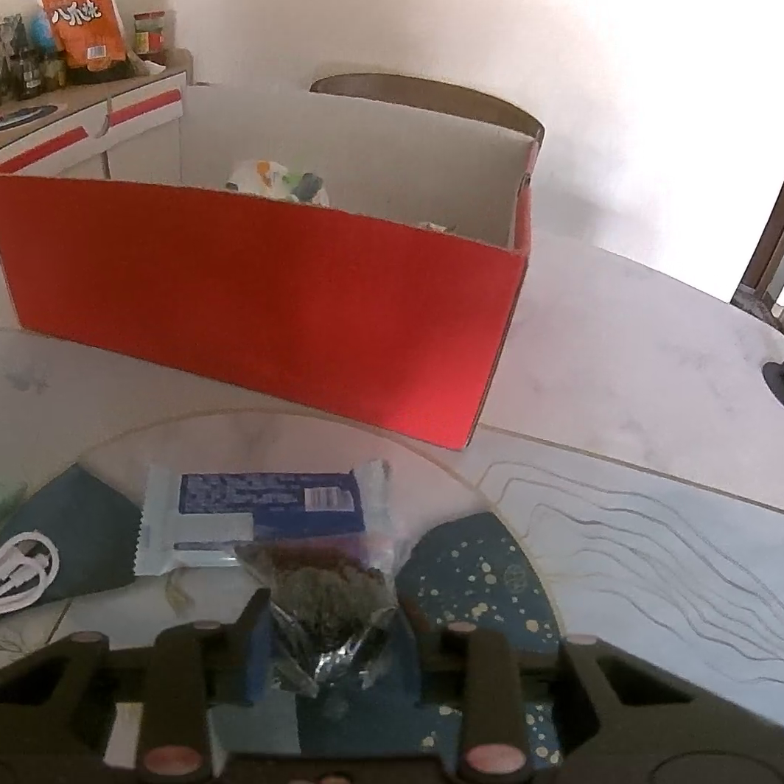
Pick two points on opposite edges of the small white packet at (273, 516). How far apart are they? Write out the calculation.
True size ≈ 9.9 cm
Edge pixels: (142, 520), (389, 514)
Size in the image = √((389 − 142)² + (520 − 514)²) = 247 px
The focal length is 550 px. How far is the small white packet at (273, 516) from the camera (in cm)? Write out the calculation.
Distance from the camera = focal length × true size ÷ size in the image = 550 × 9.9 ÷ 247 = 22.0 cm
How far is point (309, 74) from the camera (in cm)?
89.2
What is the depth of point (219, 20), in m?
0.817
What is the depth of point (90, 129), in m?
0.276
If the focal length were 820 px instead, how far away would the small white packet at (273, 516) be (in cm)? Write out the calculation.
Distance from the camera = focal length × true size ÷ size in the image = 820 × 9.9 ÷ 247 = 32.9 cm
